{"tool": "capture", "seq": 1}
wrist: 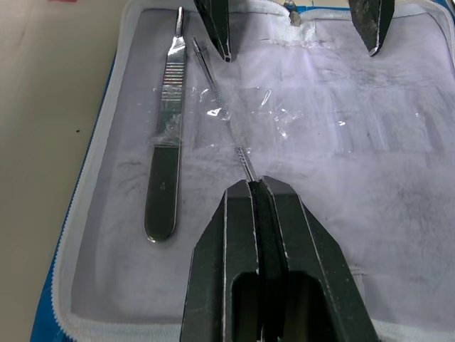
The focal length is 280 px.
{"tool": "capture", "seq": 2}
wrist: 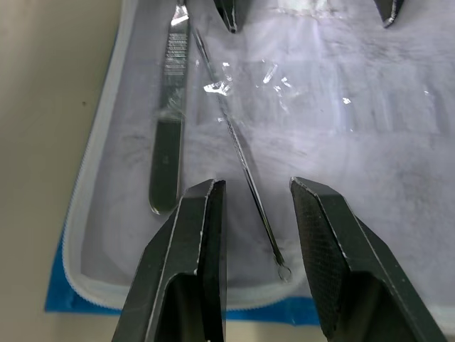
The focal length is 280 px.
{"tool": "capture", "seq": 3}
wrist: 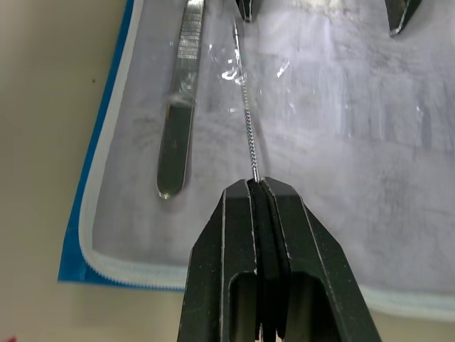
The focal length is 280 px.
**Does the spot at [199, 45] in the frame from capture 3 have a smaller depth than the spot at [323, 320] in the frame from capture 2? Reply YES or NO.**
NO.

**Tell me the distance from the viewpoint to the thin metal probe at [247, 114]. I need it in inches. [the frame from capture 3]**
4.6 inches.

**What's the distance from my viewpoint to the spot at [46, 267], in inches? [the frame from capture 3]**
4.1 inches.

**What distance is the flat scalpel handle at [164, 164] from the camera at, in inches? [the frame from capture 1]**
4.1 inches.

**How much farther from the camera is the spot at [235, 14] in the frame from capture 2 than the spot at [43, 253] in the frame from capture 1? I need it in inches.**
1.2 inches.

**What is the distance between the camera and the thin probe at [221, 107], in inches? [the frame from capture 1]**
4.6 inches.

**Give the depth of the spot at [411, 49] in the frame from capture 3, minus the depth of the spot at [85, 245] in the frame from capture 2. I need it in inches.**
1.3 inches.

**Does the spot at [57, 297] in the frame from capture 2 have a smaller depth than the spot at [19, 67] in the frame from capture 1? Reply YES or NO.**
YES.

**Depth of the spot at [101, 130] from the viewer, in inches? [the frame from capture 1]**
4.3 inches.

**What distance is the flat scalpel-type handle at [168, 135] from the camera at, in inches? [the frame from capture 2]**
4.3 inches.

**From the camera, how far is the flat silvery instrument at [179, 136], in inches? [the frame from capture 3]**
4.4 inches.

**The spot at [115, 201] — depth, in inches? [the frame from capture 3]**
4.2 inches.

